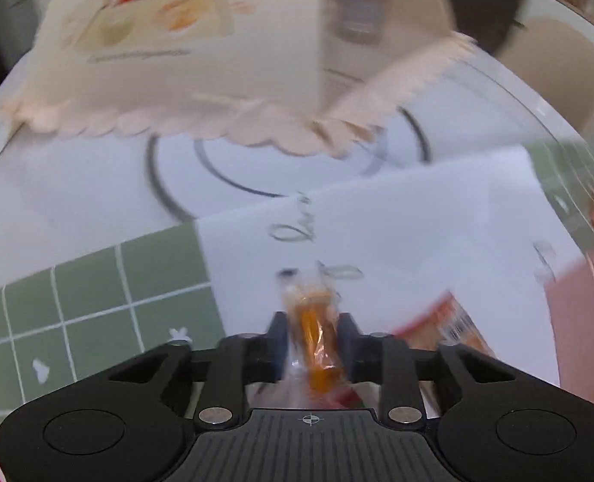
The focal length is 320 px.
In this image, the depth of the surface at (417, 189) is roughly 20.3 centimetres.
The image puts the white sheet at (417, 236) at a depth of 19.4 centimetres.
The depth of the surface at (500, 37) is 91.3 centimetres.
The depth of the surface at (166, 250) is 16.7 centimetres.
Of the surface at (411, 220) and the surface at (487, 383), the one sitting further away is the surface at (411, 220).
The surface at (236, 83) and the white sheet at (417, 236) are 18.5 centimetres apart.
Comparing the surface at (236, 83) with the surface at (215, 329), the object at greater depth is the surface at (236, 83).
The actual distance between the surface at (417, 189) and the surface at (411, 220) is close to 2.3 centimetres.
